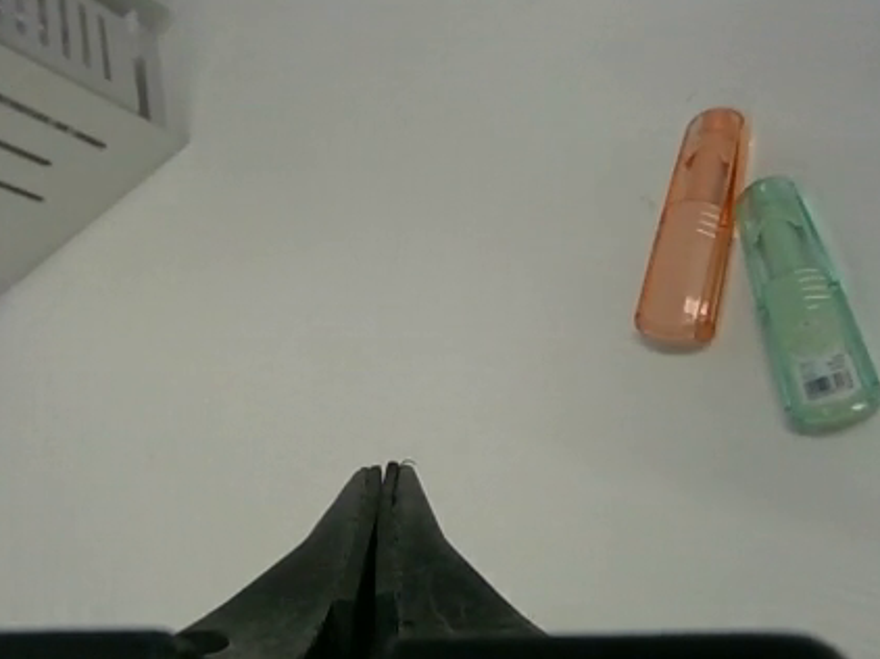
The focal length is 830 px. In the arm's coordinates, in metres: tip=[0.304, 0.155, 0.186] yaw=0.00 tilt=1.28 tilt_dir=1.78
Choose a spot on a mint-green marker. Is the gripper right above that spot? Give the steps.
Mint-green marker: at (830, 386)
Going straight down, the gripper lands at: (681, 562)
Gap right in the picture ≈ 0.056 m
Gap up in the picture ≈ 0.046 m
Picture right, in the arm's axes = (cos(yaw), sin(yaw)) = (cos(0.00), sin(0.00)) = (1.000, 0.000)
Picture up, in the arm's axes = (-sin(yaw), cos(yaw)) = (0.000, 1.000)
Move = gap right · picture right + gap up · picture up = 0.056 · (1.000, 0.000) + 0.046 · (0.000, 1.000) = (0.056, 0.046) m
Target = tip + move = (0.304, 0.155) + (0.056, 0.046) = (0.360, 0.201) m
Length of the move = √(0.056² + 0.046²) = 0.072 m
Lined up (within 0.02 m)? 0.072 ≥ 0.02, so no
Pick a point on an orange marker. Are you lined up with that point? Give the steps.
Orange marker: at (676, 313)
Going straight down, the gripper lands at: (681, 562)
Gap right in the picture ≈ 0.014 m
Gap up in the picture ≈ 0.080 m
Picture right, in the arm's axes = (cos(yaw), sin(yaw)) = (cos(0.00), sin(0.00)) = (1.000, 0.000)
Picture up, in the arm's axes = (-sin(yaw), cos(yaw)) = (0.000, 1.000)
Move = gap right · picture right + gap up · picture up = 0.014 · (1.000, 0.000) + 0.080 · (0.000, 1.000) = (0.014, 0.080) m
Target = tip + move = (0.304, 0.155) + (0.014, 0.080) = (0.318, 0.235) m
Length of the move = √(0.014² + 0.080²) = 0.081 m
Lined up (within 0.02 m)? 0.081 ≥ 0.02, so no
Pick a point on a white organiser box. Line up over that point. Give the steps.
White organiser box: at (5, 49)
Going straight down, the gripper lands at: (681, 562)
Gap right in the picture ≈ -0.260 m
Gap up in the picture ≈ 0.256 m
Picture right, in the arm's axes = (cos(yaw), sin(yaw)) = (cos(0.00), sin(0.00)) = (1.000, 0.000)
Picture up, in the arm's axes = (-sin(yaw), cos(yaw)) = (0.000, 1.000)
Move = gap right · picture right + gap up · picture up = -0.260 · (1.000, 0.000) + 0.256 · (0.000, 1.000) = (-0.260, 0.256) m
Target = tip + move = (0.304, 0.155) + (-0.260, 0.256) = (0.044, 0.411) m
Length of the move = √((-0.260)² + 0.256²) = 0.365 m
Lined up before the move (within 0.02 m)? 0.365 ≥ 0.02, so no
